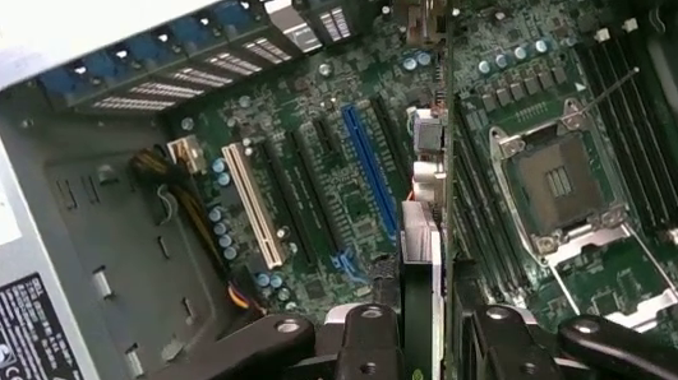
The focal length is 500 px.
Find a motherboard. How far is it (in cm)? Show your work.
Position in the image: (579, 205)
Opposite edges: (259, 286), (670, 116)
Size in the image = sqrt((670 - 259)^2 + (286 - 116)^2) = 445 px
True size: about 30.3 cm
Distance from the camera = focal length * true size / size in the image = 500 * 30.3 / 445 = 34.0 cm
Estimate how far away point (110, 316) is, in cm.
21.8
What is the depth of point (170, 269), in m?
0.283
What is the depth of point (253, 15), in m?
0.232
